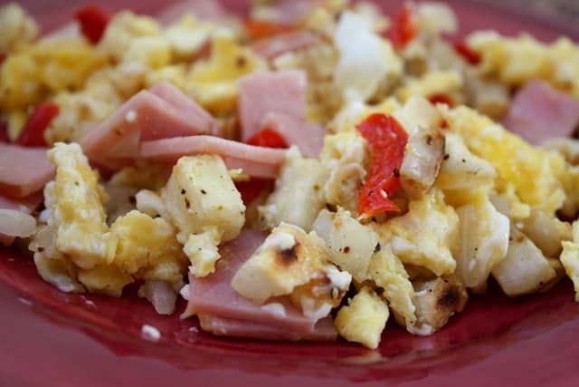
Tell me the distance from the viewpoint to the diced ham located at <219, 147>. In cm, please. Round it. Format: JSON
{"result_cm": 20}
